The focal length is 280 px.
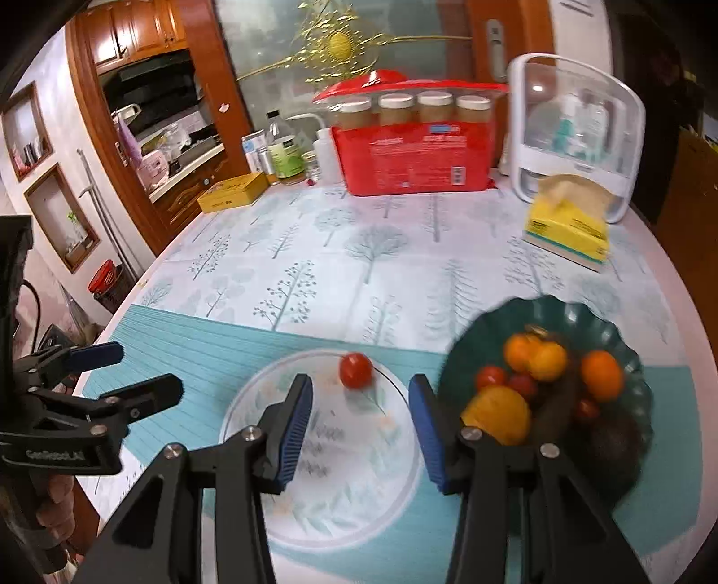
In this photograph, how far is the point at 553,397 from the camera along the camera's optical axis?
17.2 cm

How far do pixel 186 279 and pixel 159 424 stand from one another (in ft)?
0.920

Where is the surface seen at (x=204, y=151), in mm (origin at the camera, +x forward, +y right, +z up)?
(1347, -1001, 1017)

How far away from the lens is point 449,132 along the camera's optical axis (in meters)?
0.364

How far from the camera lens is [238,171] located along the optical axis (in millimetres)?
725

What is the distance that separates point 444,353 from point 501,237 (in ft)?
0.720

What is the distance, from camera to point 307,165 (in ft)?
1.910

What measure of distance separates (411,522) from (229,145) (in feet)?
3.041

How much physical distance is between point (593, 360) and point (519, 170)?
36.0cm

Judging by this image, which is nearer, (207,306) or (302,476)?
(302,476)

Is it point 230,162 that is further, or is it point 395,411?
point 230,162

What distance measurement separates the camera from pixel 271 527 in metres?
0.174

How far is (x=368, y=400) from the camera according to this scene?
0.802ft

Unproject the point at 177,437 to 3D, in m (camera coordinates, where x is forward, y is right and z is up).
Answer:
(0.240, -0.210, -0.148)

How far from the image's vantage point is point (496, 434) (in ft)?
0.520

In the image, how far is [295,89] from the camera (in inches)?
20.24

